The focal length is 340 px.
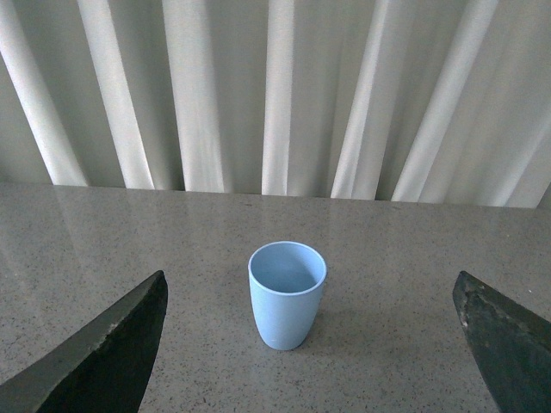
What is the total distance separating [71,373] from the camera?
0.062 meters

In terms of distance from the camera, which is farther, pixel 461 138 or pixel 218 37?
pixel 461 138

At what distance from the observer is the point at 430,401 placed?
0.337 metres

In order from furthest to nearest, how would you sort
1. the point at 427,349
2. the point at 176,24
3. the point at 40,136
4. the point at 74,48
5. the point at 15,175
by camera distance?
the point at 15,175
the point at 40,136
the point at 74,48
the point at 176,24
the point at 427,349

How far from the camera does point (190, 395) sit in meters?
0.336

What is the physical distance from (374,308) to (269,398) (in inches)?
6.98

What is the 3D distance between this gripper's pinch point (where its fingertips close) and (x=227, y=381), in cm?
29.6

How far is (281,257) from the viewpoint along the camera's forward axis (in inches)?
15.06

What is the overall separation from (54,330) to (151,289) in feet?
1.297

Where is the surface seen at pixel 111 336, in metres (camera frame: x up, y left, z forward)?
(-0.026, 0.034, 0.072)

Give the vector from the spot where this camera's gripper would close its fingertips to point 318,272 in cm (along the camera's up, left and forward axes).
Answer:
(-4.2, -3.6, 25.8)

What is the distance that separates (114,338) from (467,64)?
595mm

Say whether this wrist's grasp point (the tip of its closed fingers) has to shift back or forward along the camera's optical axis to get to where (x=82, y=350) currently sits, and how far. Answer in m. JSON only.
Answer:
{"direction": "back", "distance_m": 0.034}

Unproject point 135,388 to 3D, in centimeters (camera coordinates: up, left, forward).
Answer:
(-4.3, 3.4, 8.3)

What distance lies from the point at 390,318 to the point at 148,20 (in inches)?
22.15

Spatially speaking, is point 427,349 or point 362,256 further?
point 362,256

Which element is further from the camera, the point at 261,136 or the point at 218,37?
the point at 261,136

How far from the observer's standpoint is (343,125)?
23.97 inches

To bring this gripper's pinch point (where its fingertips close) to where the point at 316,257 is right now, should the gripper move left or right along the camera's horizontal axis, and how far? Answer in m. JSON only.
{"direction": "right", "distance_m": 0.034}

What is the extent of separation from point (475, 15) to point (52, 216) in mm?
726

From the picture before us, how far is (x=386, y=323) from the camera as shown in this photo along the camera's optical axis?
1.367 ft

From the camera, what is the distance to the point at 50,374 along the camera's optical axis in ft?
0.202

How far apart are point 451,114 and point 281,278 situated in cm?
39.9

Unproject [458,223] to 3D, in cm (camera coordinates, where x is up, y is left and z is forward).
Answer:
(-2.0, -32.6, 60.8)

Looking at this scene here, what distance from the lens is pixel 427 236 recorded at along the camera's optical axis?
571 mm

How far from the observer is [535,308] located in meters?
0.447

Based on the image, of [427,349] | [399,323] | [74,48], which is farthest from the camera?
[74,48]
